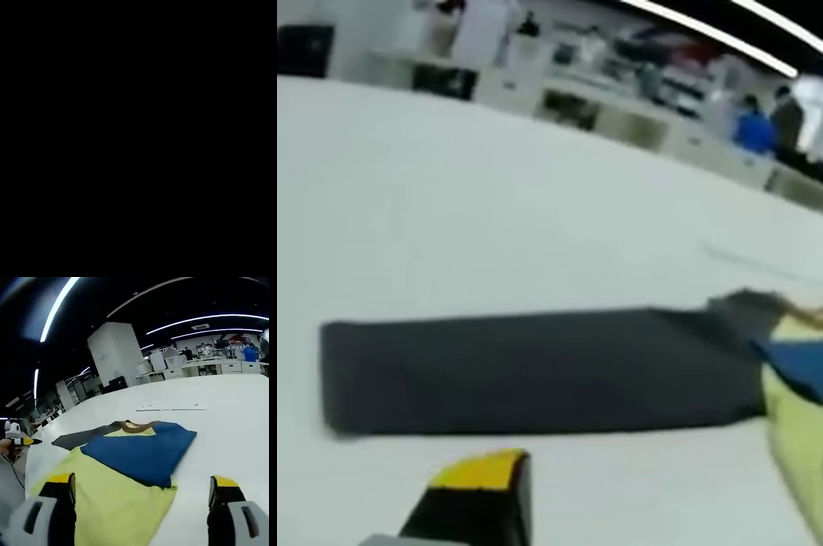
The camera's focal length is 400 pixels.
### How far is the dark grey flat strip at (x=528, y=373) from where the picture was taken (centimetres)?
25.2 cm

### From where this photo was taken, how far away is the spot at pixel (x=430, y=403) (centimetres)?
21.4 cm

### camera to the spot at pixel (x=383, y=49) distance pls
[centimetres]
202.0 cm

